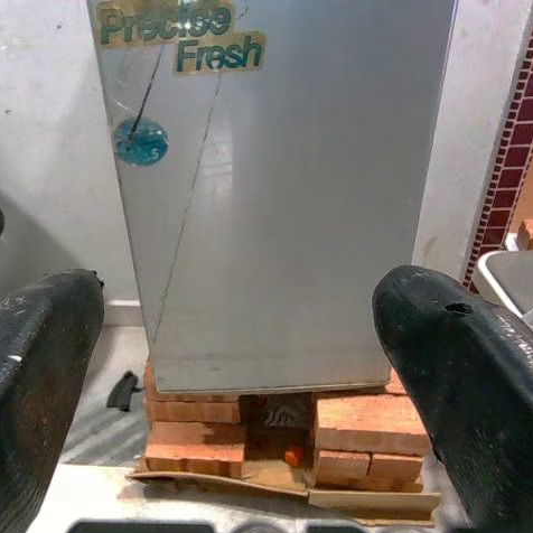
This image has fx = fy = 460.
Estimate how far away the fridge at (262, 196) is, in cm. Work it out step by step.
Real size ≈ 44.1 cm
Edge pixels: (122, 196), (421, 196)
Apparent size = 421 - 122 = 299 px
Depth = focal length · real size / apparent size = 460 · 44.1 / 299 = 67.8 cm
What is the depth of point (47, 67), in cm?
105.8
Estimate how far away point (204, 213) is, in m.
0.676
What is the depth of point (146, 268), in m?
0.731
